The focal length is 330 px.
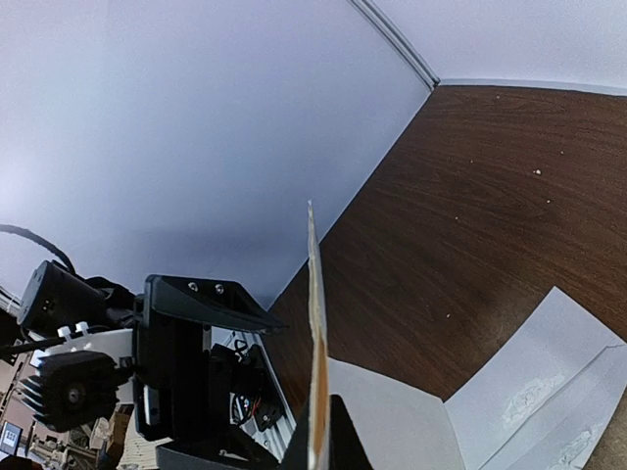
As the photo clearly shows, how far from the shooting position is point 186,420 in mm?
190

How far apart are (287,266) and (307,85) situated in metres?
0.409

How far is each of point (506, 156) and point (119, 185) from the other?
694mm

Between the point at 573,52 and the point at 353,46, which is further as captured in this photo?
the point at 353,46

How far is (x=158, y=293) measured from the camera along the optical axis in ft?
0.572

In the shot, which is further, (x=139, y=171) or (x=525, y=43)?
(x=139, y=171)

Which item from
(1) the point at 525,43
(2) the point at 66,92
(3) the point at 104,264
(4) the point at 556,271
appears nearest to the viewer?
(4) the point at 556,271

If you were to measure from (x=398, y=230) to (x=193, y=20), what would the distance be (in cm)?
55.3

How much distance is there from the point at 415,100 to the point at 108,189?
728 millimetres

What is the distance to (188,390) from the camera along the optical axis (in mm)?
195

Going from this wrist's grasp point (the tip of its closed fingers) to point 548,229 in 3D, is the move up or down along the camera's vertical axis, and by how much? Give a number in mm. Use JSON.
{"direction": "up", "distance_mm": 59}

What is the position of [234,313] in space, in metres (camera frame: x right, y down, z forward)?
(-0.043, 0.042, 0.165)

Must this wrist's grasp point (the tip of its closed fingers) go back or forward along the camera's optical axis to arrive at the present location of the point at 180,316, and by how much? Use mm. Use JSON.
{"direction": "forward", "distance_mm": 79}

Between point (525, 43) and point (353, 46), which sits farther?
point (353, 46)

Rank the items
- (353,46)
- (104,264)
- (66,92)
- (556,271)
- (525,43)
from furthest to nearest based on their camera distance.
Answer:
(353,46), (104,264), (66,92), (525,43), (556,271)

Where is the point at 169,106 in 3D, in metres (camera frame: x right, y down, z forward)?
(-0.283, -0.242, 0.562)

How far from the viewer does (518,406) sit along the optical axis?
0.265 meters

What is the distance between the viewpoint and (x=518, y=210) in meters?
0.391

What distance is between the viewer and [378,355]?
44.3 cm

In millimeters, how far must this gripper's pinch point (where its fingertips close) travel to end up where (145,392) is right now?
148

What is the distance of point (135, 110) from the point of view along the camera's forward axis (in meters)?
0.537

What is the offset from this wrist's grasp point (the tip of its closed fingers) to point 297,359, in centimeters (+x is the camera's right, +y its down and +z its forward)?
(-3.9, 17.2, 47.3)

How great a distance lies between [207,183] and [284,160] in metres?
0.168

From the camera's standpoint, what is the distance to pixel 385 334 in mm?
458

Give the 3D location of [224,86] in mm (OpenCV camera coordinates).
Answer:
(-182, -285, 589)

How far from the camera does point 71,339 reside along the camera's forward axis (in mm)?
142

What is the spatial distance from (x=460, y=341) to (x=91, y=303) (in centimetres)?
38.7
